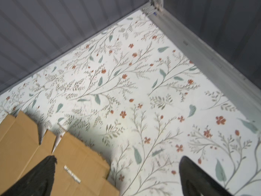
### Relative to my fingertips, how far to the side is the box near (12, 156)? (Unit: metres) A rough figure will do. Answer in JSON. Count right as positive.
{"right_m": -0.30}

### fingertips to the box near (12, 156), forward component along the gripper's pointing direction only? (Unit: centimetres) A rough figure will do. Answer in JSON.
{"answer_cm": 19}

